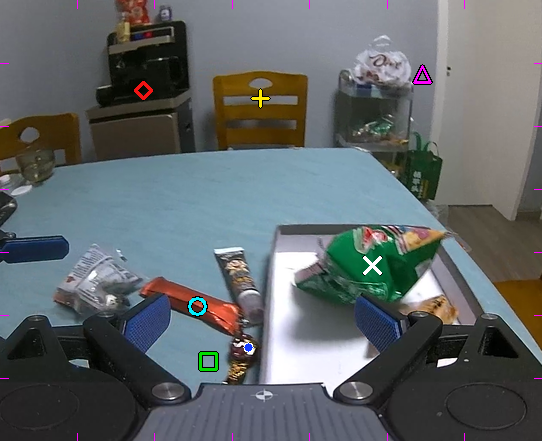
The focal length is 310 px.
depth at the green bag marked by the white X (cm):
25.6
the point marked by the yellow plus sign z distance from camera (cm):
153.8
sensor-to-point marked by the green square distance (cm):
25.4
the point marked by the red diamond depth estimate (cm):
139.9
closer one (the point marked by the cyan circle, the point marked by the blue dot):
point marked by the blue dot
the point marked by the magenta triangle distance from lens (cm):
151.7
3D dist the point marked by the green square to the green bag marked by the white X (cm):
16.3
